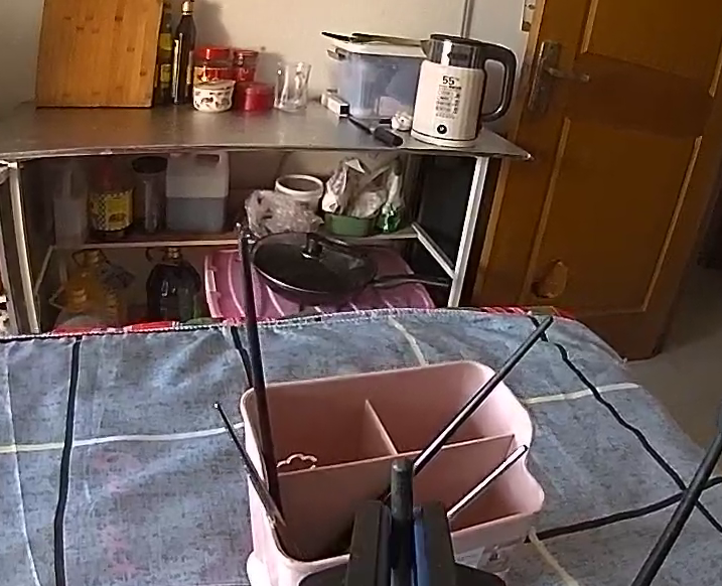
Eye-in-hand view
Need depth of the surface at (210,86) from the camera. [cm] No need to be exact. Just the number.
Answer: 141
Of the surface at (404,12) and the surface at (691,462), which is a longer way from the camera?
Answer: surface at (404,12)
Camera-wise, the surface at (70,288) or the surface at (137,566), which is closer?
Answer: surface at (137,566)
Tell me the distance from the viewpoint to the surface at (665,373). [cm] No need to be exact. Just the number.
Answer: 199
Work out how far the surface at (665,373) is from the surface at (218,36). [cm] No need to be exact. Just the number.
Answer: 179
